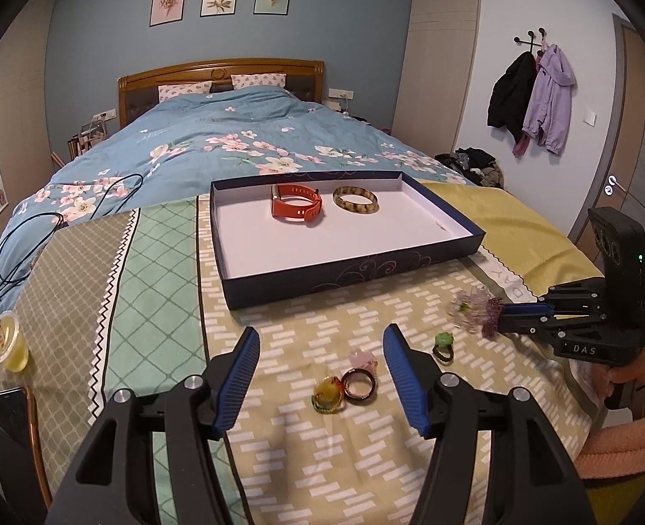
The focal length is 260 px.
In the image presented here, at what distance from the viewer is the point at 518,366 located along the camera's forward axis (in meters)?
0.167

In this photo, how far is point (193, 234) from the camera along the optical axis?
0.259 metres

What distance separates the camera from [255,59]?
5.266ft

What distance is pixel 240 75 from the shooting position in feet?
5.206

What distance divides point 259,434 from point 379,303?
139 mm

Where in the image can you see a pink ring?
(362,360)

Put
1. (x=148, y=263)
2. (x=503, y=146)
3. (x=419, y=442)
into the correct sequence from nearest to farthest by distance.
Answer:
(x=419, y=442) → (x=148, y=263) → (x=503, y=146)

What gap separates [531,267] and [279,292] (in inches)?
13.57

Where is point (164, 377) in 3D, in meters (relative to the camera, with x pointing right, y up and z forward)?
(-0.103, -0.075, 0.134)

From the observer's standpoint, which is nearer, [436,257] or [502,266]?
[436,257]

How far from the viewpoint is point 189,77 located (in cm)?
148.1

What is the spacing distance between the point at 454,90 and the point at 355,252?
2204mm

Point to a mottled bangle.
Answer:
[355, 199]

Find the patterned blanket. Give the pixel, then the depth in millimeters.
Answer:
[360,456], 117 millimeters

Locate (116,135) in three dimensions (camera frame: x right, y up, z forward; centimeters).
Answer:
(-116.4, 72.1, 99.2)

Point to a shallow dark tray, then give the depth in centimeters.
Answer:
[318,283], 20.7 centimeters

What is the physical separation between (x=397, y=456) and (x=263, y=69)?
7.760 feet

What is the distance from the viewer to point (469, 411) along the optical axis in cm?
5.7

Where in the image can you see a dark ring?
(360, 384)

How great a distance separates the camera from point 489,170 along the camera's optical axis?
142.0 centimetres

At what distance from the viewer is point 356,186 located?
378 mm

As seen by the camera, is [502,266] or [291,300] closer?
[291,300]

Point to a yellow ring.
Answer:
(327, 394)
